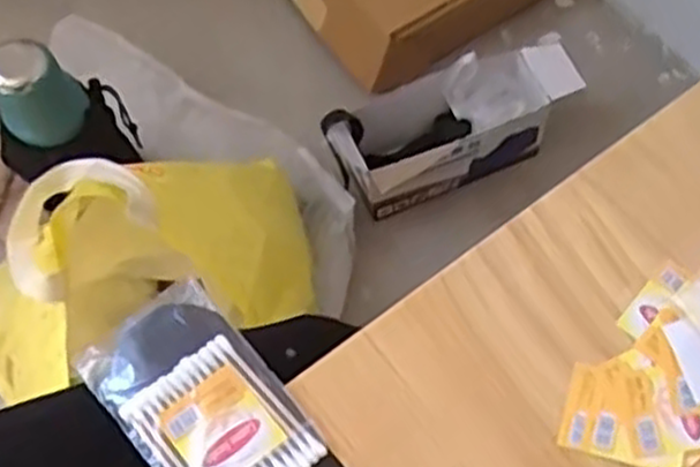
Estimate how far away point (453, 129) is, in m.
0.917
